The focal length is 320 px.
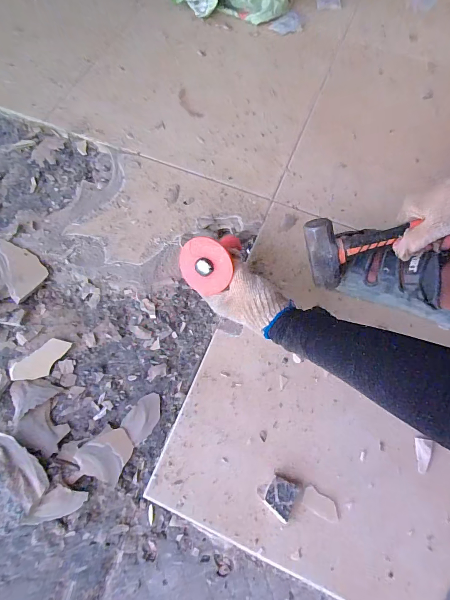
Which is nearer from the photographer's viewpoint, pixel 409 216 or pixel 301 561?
pixel 301 561

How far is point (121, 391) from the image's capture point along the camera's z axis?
46.0 centimetres

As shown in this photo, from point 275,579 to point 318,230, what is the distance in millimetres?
431

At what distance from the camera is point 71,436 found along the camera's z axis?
0.430m

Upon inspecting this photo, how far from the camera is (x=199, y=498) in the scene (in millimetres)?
416

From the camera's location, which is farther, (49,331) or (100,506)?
(49,331)

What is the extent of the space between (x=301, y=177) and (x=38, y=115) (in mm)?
527

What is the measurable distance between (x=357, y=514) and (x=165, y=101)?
30.20 inches

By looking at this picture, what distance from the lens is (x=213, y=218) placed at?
1.805ft

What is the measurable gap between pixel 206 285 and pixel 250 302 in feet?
0.211

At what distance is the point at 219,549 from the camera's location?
405mm

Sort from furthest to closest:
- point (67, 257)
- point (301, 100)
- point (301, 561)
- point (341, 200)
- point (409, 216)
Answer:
point (301, 100) > point (341, 200) > point (67, 257) > point (409, 216) > point (301, 561)

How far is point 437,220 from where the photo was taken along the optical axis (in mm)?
399

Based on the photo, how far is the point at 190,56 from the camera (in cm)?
67.7

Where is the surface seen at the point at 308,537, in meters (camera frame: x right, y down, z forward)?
(0.102, 0.290, 0.407)

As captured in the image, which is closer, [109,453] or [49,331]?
[109,453]

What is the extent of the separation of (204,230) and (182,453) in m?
0.345

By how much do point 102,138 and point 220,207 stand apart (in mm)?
275

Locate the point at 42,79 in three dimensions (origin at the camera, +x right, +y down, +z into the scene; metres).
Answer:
(-0.367, -0.444, 0.611)

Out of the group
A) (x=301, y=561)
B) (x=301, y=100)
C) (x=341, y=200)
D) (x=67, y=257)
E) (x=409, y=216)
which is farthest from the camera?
(x=301, y=100)

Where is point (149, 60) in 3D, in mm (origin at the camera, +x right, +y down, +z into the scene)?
(-163, -514, 658)

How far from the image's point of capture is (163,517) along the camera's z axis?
0.412 m

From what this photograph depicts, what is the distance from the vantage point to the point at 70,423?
0.439m
